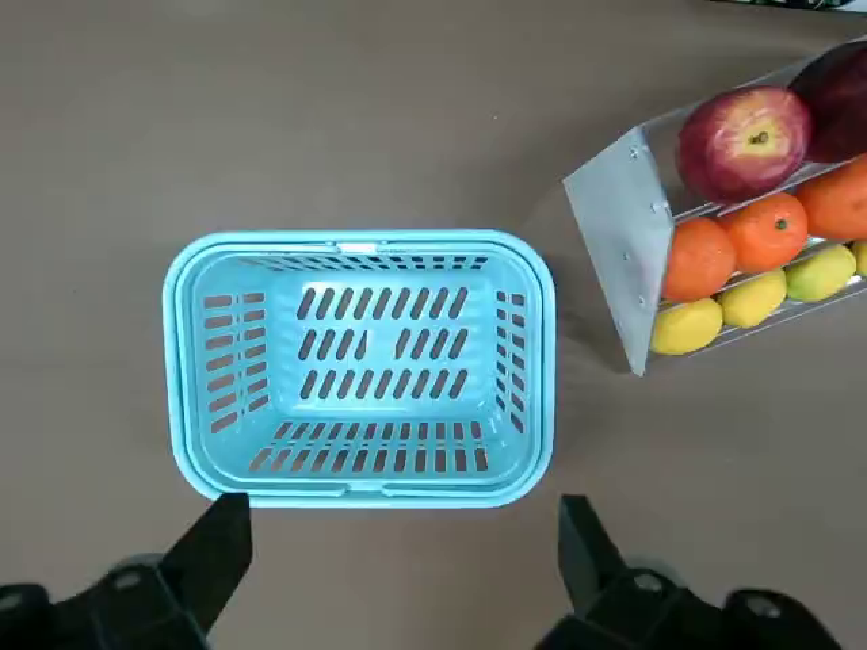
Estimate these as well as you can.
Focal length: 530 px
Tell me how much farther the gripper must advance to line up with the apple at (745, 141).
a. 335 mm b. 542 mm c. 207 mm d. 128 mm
c
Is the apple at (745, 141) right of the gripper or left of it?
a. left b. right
b
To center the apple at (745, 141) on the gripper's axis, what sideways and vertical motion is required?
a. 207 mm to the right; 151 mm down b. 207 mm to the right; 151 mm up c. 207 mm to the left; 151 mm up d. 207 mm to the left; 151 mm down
b
